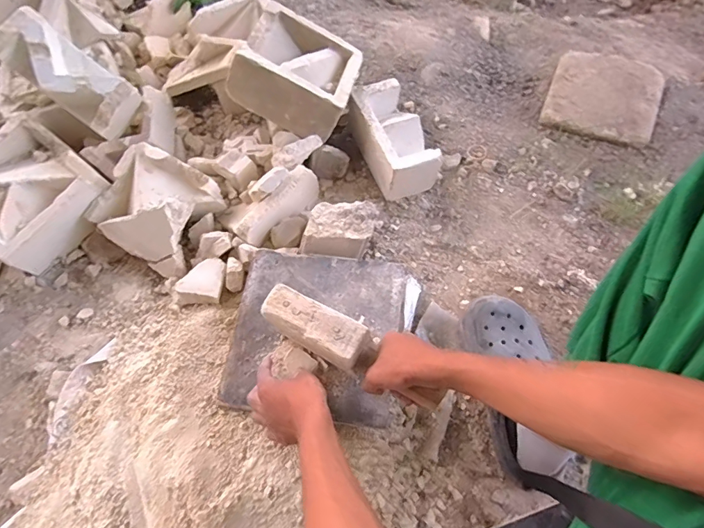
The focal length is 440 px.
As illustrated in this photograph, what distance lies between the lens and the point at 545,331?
70.2cm

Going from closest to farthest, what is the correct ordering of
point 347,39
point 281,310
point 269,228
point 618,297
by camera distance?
point 618,297 < point 281,310 < point 269,228 < point 347,39

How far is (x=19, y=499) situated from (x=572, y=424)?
0.72m

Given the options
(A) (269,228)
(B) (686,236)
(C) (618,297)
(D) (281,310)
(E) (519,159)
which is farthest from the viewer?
(E) (519,159)

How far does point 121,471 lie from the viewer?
566 mm

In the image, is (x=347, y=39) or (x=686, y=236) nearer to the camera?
(x=686, y=236)

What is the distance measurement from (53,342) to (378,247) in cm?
55.8

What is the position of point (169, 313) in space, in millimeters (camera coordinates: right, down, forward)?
(-292, 79, 701)

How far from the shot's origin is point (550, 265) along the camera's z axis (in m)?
0.76

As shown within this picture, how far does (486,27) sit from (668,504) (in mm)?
1021

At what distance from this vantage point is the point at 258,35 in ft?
2.56

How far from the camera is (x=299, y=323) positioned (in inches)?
21.49

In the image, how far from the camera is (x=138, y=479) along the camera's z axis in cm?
56.9

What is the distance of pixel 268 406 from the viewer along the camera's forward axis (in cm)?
52.2

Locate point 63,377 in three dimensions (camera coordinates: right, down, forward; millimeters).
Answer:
(-438, 173, 668)

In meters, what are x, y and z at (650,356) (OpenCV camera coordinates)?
(0.260, 0.081, 0.382)

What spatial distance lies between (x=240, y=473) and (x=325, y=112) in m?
0.58

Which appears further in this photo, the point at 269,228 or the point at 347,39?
the point at 347,39

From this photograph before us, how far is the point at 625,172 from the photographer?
2.690 feet

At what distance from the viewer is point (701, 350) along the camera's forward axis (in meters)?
0.35

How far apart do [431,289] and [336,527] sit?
0.47 m

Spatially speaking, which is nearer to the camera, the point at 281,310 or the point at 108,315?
the point at 281,310

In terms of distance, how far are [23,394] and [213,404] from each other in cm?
32.0
